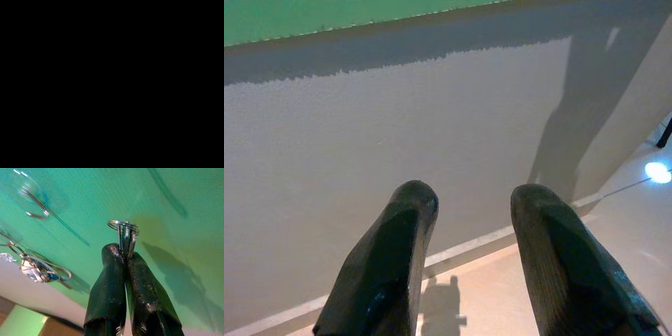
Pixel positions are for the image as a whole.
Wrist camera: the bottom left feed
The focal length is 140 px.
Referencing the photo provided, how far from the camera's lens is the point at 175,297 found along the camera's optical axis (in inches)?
7.49

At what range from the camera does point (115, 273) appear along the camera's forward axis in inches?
2.75

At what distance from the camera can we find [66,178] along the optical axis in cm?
10.5

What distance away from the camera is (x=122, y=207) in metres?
0.109

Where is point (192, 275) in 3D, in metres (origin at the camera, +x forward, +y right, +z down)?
(0.146, 0.085, 0.028)

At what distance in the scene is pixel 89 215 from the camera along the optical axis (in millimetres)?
125

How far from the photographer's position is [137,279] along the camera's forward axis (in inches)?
2.71

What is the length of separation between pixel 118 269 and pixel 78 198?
7.3 centimetres

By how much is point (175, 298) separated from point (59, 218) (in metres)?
0.181

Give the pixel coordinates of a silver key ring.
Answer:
(123, 231)

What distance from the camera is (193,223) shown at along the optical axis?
102 mm

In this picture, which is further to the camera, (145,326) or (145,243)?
(145,243)

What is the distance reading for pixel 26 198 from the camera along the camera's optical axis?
0.132 metres

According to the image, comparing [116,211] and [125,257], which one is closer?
[125,257]

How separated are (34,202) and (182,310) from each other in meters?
0.249

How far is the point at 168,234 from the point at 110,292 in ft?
0.257

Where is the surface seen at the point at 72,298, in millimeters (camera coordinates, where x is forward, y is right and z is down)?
(346, -97, 121)

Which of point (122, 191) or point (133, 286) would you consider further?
point (122, 191)
